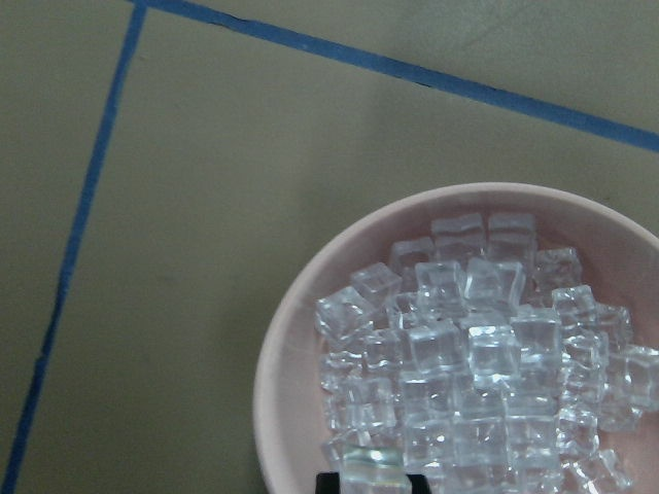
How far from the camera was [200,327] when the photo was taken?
317 mm

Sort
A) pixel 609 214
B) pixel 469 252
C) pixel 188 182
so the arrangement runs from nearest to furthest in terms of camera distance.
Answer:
1. pixel 609 214
2. pixel 469 252
3. pixel 188 182

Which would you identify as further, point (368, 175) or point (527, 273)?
point (368, 175)

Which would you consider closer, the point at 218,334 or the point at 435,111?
the point at 435,111

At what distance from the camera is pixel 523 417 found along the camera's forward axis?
0.237m

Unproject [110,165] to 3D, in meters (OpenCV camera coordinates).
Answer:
(-0.148, -0.054, 0.320)

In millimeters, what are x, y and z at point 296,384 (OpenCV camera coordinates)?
(-18, 72, 247)

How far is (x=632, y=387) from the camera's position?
0.748 feet

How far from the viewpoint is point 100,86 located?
319 mm

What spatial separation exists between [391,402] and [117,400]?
0.196 metres

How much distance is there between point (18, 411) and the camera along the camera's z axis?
13.26 inches

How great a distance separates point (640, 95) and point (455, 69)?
0.108 m

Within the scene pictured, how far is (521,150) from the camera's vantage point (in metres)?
0.286

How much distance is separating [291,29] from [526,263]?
0.201 m

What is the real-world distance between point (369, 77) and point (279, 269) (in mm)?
133

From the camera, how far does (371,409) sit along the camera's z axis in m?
0.253

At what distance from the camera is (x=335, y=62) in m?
0.298

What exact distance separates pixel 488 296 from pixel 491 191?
0.060 m

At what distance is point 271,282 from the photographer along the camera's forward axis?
0.310 metres

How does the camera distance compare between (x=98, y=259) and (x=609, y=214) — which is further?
(x=98, y=259)

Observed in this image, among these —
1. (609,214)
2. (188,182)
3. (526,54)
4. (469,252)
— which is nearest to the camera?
(609,214)

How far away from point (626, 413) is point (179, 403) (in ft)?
0.865

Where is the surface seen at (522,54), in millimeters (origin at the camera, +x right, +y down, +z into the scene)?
(114, -114, 284)
